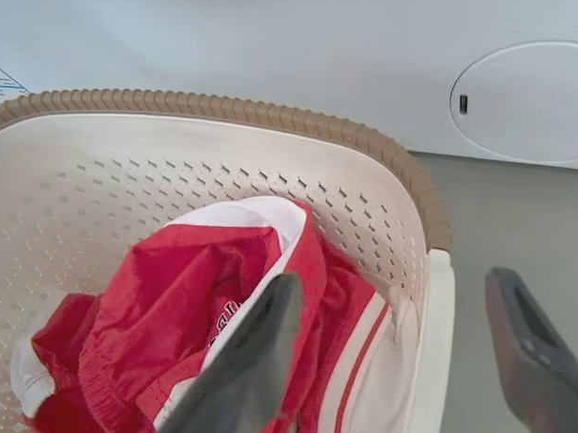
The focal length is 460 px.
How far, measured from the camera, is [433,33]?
0.22 metres

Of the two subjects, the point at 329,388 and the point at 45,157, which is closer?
the point at 329,388

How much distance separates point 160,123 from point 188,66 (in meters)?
0.08

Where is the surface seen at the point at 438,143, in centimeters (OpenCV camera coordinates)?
(10.6, -5.2, 31.6)

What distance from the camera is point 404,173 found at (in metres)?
0.19

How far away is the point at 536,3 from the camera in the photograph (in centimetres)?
18.4

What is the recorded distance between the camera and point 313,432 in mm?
235

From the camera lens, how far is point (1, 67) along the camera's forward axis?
0.42 metres

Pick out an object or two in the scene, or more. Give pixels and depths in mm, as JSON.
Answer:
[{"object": "round white cover", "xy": [549, 103], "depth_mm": 239}]

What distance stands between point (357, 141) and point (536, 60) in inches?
4.11

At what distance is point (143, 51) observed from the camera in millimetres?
321

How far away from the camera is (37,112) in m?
0.28

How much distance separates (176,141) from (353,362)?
0.502ft

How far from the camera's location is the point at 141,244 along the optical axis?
10.46 inches

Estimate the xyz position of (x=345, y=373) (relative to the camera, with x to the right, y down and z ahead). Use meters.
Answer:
(0.029, 0.081, 0.237)

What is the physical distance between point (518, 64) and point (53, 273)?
31.0cm
